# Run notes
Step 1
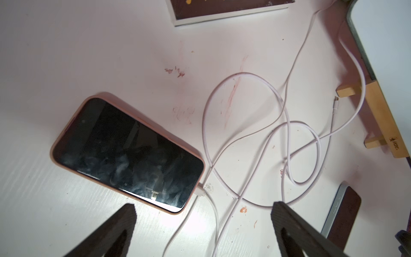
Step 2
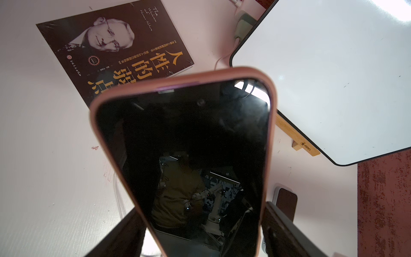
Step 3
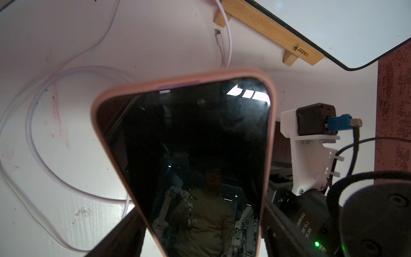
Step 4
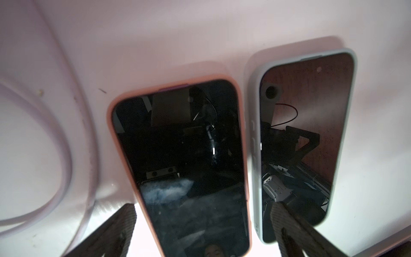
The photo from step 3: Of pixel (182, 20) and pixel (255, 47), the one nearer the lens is pixel (182, 20).
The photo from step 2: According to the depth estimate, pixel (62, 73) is 0.234 meters from the camera.
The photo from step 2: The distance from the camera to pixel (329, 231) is 0.436 meters.
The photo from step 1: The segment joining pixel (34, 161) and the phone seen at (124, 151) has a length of 0.079 meters.
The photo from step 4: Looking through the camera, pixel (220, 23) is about 0.080 meters away.
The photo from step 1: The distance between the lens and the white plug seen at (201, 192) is 0.191 meters.
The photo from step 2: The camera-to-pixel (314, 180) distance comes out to 0.433 meters.
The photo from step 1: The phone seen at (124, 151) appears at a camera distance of 0.159 meters.
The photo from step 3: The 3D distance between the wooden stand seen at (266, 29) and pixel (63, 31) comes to 0.269 meters.
